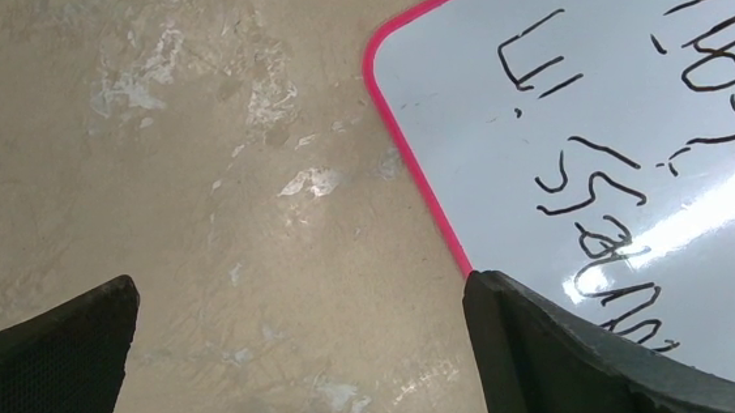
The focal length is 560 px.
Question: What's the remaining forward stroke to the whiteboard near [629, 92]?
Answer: Roughly 13.6 cm

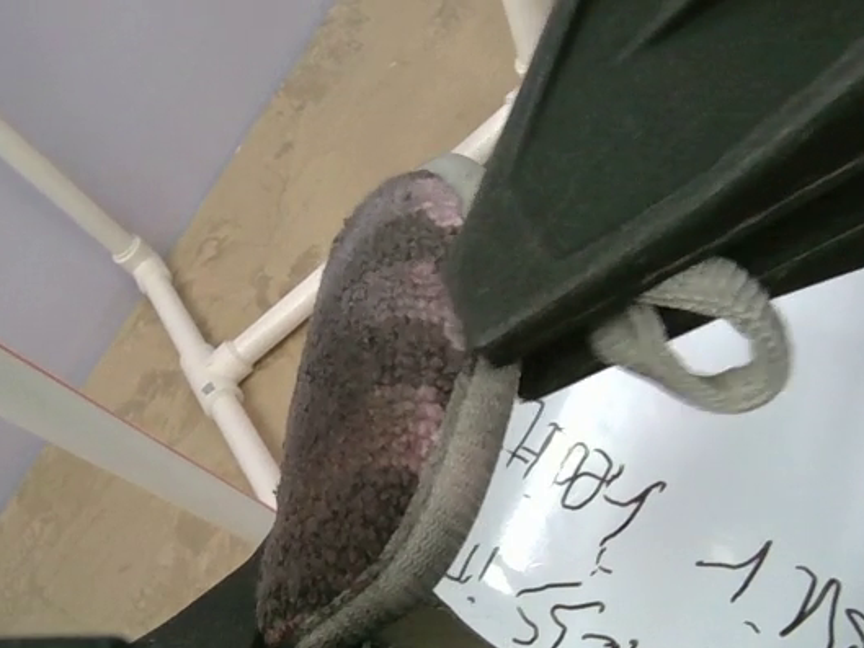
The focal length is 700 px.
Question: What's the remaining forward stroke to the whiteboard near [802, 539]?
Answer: Roughly 10.3 cm

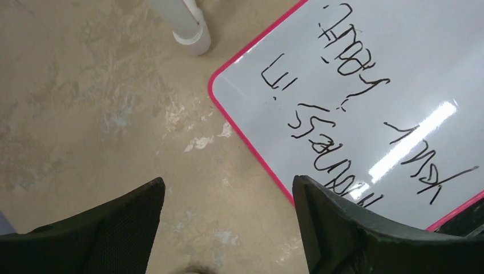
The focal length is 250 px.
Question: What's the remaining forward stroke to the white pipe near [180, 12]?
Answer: Roughly 14.6 cm

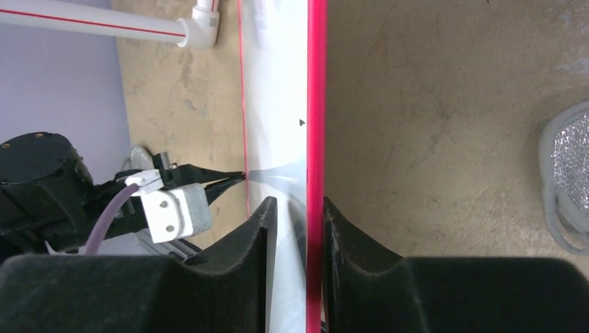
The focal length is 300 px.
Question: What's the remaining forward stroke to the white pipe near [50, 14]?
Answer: Roughly 20.2 cm

